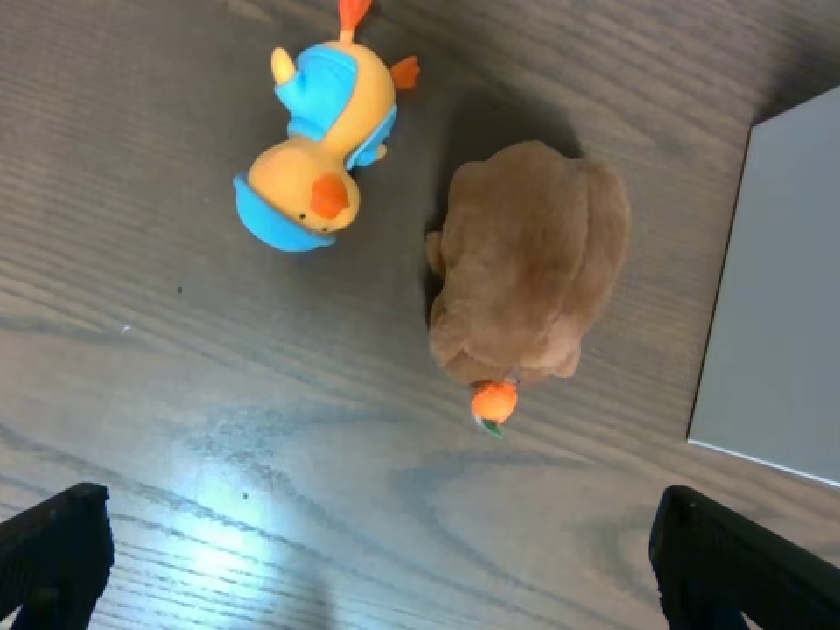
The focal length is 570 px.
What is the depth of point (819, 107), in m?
0.276
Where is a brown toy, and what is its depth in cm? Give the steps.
Pixel: (527, 252)
Edge pixels: (467, 382), (566, 157)
Apparent size = √((566 - 467)² + (382 - 157)²) = 246 px
True size ≈ 10.6 cm
Depth = focal length · true size / apparent size = 570 · 10.6 / 246 = 24.6 cm
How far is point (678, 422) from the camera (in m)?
0.315
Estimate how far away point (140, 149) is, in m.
0.290
